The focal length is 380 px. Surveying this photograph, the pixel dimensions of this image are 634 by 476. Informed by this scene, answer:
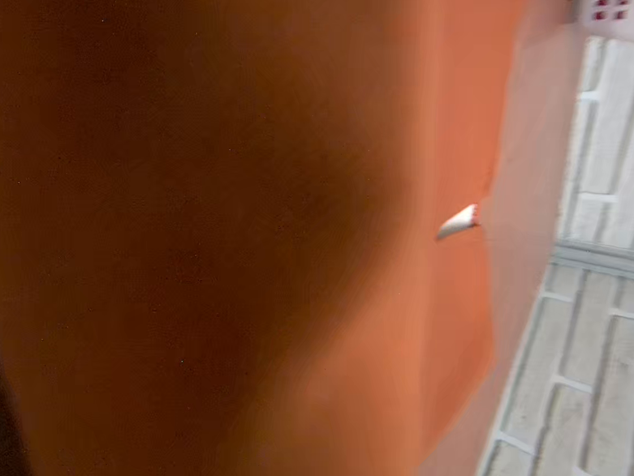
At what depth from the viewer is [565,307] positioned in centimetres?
66.8

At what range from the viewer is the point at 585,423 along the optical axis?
56.3 centimetres

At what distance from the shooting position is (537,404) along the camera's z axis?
0.588 m

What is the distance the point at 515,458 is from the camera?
54.9cm

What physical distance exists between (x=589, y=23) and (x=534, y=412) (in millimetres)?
462

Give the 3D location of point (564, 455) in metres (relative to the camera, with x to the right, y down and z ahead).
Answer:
(0.314, 0.263, 0.544)

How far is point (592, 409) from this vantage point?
57.3 centimetres

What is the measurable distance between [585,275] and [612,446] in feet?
0.822

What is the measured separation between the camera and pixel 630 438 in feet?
1.791

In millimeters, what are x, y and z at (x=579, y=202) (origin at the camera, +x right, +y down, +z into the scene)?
(429, -55, 706)

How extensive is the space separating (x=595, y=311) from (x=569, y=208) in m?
0.166

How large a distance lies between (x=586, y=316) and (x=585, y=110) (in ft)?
0.943

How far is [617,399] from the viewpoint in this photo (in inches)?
22.64

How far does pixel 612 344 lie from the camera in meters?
0.620

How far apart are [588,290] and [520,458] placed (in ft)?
0.928

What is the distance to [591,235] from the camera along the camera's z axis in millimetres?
738

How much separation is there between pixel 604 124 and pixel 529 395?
1.234 feet

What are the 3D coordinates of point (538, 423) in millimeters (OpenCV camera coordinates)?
(297, 238, 571)
